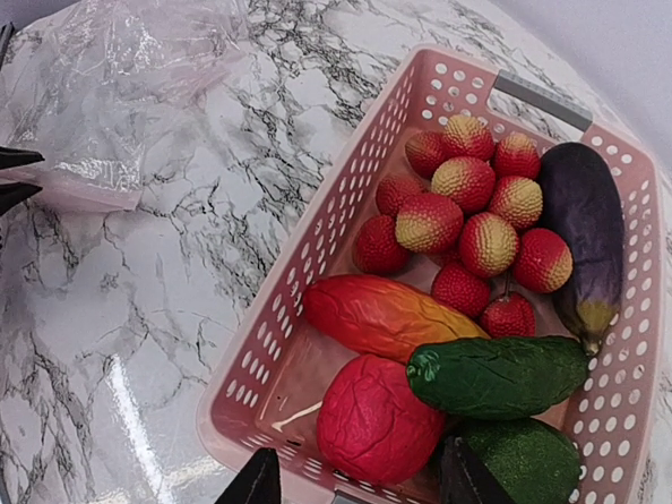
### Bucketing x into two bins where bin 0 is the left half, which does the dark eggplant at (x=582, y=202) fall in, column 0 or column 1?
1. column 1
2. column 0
1. column 1

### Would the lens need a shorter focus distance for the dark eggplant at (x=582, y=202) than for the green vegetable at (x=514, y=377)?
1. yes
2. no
2. no

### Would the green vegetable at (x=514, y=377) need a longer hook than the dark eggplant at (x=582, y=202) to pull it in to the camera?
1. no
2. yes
1. no

